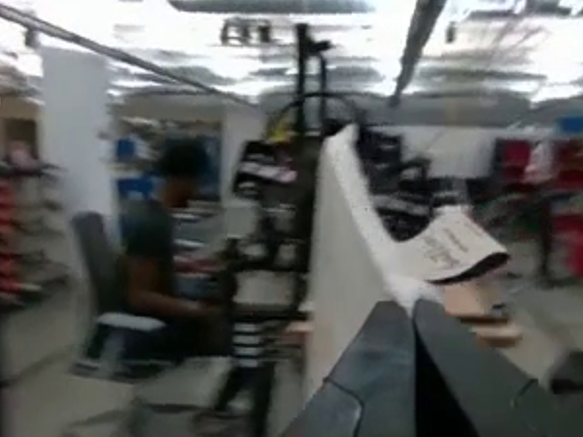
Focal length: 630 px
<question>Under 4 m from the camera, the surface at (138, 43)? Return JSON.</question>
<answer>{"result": false}</answer>
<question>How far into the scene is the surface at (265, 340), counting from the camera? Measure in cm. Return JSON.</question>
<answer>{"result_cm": 224.0}</answer>
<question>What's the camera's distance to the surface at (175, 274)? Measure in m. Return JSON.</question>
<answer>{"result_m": 2.356}</answer>
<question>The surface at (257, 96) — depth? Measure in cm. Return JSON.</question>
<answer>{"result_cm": 566.6}</answer>
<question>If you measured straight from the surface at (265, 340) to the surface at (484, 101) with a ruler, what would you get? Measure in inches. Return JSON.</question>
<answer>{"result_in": 159.8}</answer>
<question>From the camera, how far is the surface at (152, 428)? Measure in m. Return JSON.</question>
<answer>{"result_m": 3.114}</answer>
